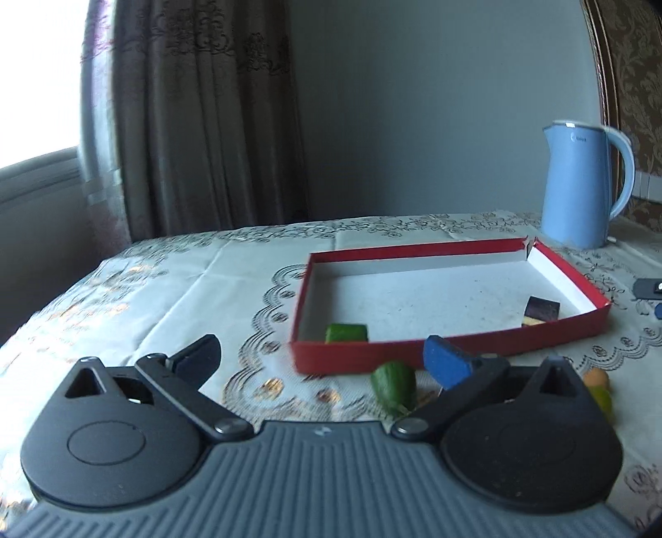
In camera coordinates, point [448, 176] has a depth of 110 cm.
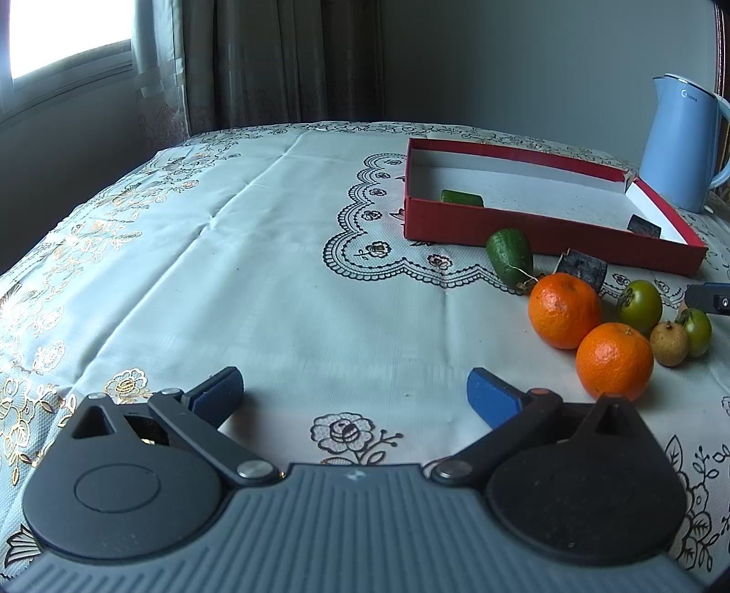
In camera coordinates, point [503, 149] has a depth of 36 cm.
